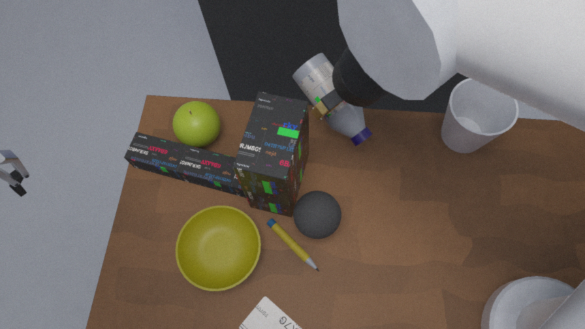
Depth to the cup at (x=476, y=115), please.
Roughly 64.7 centimeters from the viewpoint.
Looking at this photo, what's the depth of the box at (x=273, y=153)?
Its depth is about 48.0 centimeters.
If I drew a straight line from the marker at (x=291, y=243) to the box at (x=273, y=153), how long would it be?
approx 16.5 centimeters
How much distance lies between the bowl at (x=218, y=248) and the point at (x=28, y=318), point to point?
It's about 121.1 centimeters.
For the log: distance between the cup at (x=476, y=115) and the point at (x=343, y=141)?
About 21.0 centimeters apart.
From this vantage point, how far off is the point at (x=221, y=305)?
The point at (x=221, y=305) sits about 57.1 centimeters away.
